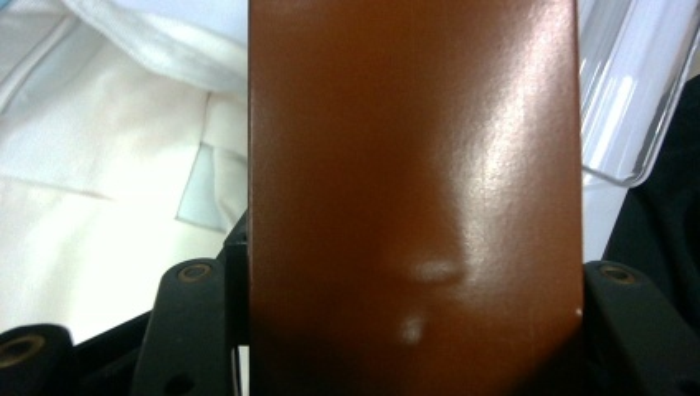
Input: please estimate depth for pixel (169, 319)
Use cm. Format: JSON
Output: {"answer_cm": 6.4}
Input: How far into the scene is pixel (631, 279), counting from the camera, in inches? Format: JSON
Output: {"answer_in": 2.9}
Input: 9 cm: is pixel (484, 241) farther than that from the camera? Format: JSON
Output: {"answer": false}
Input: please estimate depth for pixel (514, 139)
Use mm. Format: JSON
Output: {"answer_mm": 66}
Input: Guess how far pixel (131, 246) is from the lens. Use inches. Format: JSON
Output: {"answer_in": 9.6}
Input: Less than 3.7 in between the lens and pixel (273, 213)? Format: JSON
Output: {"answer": true}
